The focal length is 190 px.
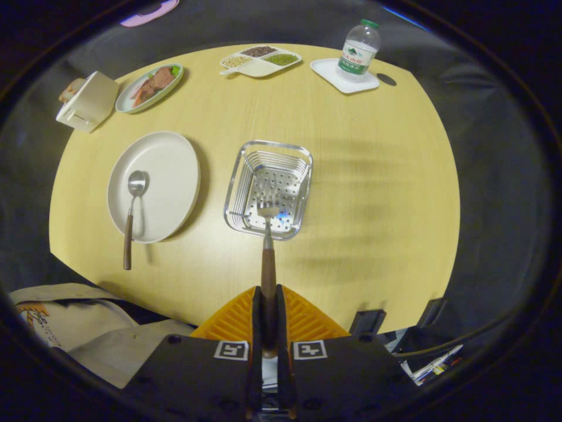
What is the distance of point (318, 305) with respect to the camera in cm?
26.4

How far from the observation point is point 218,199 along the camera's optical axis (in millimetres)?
283

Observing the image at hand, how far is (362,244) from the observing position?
0.272 metres

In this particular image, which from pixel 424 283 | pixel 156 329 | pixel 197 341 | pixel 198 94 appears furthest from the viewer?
pixel 198 94

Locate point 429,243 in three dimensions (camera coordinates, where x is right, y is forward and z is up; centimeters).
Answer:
(27.5, 26.9, -6.4)

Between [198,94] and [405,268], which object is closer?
[405,268]

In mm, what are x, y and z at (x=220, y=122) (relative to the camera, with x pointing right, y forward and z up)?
(-106, 299, 183)

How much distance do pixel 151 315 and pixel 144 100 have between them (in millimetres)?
548

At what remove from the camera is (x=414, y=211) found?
276mm

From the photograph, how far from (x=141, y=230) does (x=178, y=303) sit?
0.164m

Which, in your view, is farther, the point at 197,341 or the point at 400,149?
the point at 400,149

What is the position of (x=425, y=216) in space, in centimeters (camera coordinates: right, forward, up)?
(26.2, 27.4, -0.8)

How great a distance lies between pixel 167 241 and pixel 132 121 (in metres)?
0.356

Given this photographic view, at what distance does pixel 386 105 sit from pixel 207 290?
530mm

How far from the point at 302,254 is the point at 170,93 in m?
0.495

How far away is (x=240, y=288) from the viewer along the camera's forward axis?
0.269m

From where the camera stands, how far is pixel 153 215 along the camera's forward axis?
0.273 m

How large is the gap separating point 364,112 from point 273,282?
1.189ft

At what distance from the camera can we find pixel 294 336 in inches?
2.97

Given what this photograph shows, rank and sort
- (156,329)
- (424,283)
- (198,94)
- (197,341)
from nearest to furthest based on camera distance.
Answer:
(197,341)
(156,329)
(424,283)
(198,94)

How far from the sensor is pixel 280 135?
0.293 metres

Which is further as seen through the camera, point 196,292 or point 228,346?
point 196,292

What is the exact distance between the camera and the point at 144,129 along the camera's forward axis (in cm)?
30.3
